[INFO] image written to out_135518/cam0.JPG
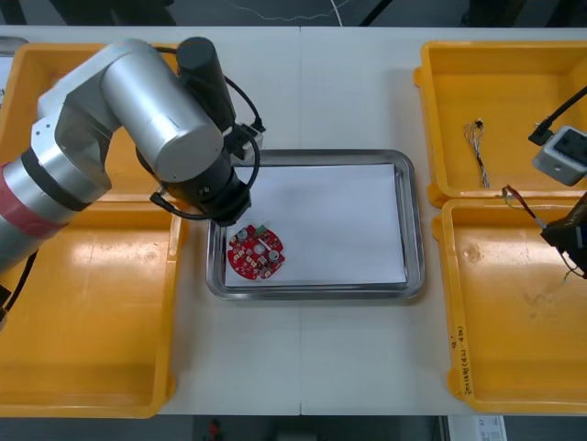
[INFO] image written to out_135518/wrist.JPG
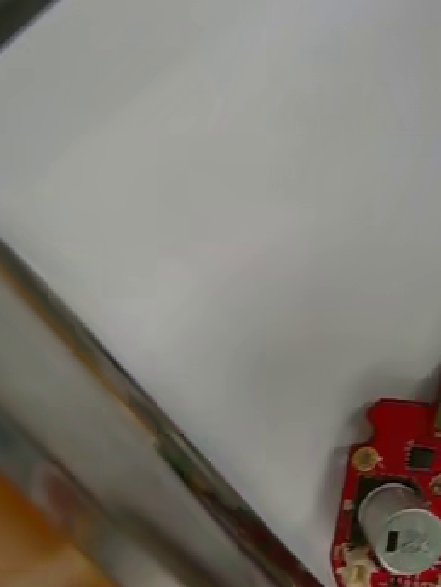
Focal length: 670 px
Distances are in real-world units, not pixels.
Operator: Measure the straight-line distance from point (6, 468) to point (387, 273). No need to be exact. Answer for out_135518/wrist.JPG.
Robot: 90 millimetres
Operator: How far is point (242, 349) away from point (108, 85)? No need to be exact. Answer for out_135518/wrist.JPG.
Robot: Around 63 millimetres, point to point.
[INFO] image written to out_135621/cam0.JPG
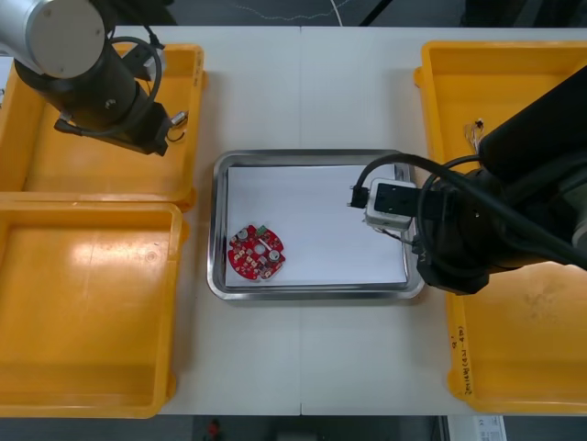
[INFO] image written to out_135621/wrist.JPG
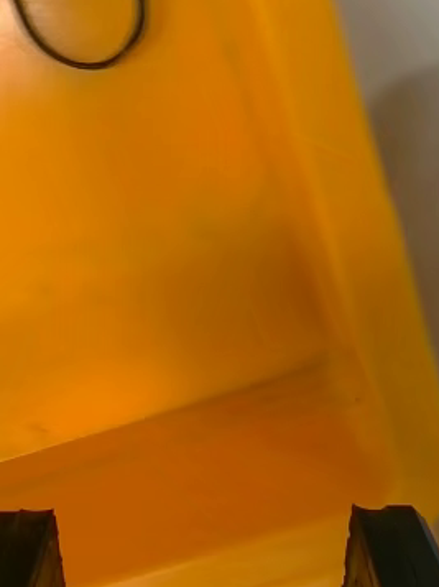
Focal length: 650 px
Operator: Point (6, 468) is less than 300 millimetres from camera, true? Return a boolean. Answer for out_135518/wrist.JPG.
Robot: true
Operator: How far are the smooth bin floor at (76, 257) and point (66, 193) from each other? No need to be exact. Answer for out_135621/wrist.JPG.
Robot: About 22 millimetres.
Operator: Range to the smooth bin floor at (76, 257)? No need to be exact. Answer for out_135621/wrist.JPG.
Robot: Close to 212 millimetres.
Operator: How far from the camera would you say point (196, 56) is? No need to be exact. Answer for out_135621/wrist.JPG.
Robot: It's roughly 188 millimetres from the lens.
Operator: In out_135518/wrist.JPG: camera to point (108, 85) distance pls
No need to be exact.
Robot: About 135 millimetres.
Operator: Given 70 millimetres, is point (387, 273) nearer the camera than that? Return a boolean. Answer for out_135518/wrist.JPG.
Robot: false
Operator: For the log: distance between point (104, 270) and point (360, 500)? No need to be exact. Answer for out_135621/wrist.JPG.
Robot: ~105 millimetres
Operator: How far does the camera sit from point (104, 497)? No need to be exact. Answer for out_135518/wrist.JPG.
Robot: 135 millimetres.
